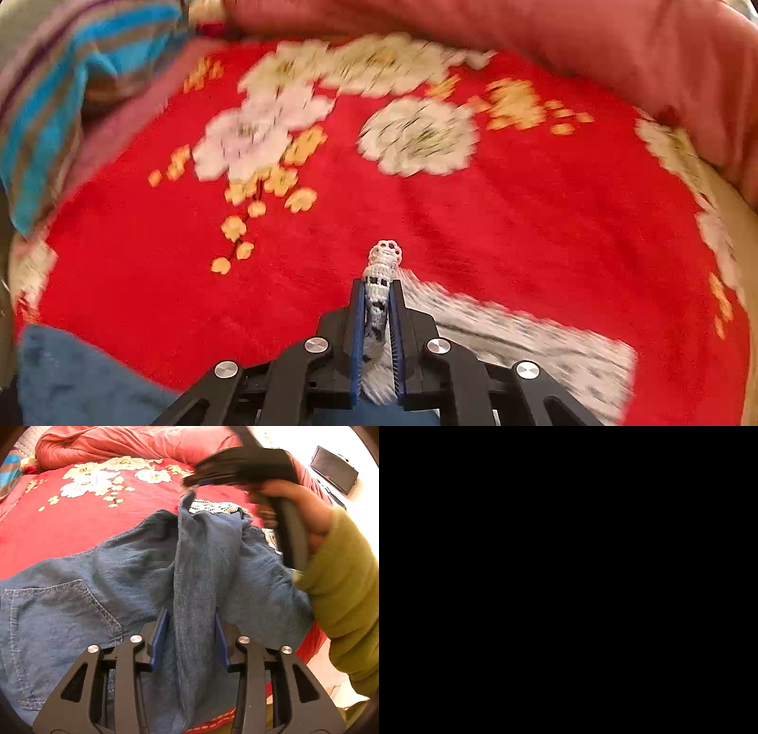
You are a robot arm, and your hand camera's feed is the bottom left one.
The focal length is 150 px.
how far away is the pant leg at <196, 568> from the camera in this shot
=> about 13.2 cm
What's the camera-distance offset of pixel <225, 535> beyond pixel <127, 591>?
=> about 6.0 cm
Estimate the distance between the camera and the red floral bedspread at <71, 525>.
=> about 15.3 cm
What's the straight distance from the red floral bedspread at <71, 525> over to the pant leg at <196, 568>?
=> about 19.4 cm
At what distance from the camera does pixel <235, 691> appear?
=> about 9.1 cm
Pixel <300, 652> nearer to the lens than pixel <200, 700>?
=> no
